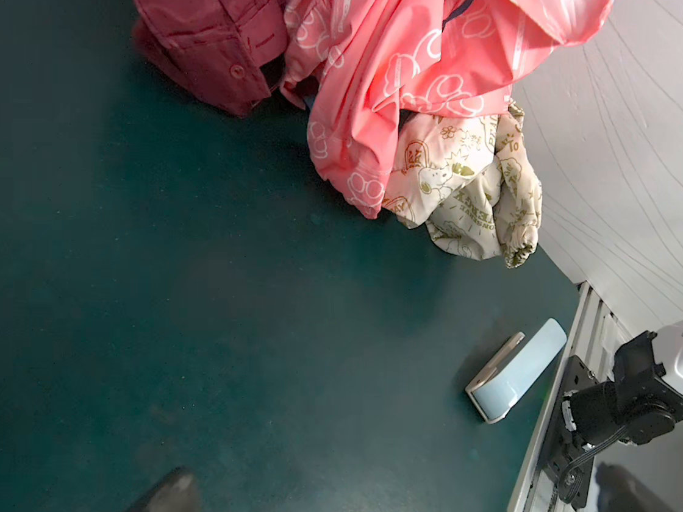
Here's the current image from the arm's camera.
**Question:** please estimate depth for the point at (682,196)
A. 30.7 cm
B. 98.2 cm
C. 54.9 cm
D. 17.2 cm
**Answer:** C. 54.9 cm

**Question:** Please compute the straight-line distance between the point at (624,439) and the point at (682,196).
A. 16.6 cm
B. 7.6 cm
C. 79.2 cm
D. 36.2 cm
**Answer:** D. 36.2 cm

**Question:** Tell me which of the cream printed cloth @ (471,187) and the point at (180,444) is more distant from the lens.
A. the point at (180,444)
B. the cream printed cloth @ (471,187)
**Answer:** B. the cream printed cloth @ (471,187)

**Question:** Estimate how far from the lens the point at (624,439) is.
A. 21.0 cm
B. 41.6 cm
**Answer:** B. 41.6 cm

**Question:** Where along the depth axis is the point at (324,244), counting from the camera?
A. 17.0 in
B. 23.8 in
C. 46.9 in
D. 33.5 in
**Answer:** A. 17.0 in

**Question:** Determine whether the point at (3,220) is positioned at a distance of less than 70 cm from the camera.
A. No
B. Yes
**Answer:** B. Yes

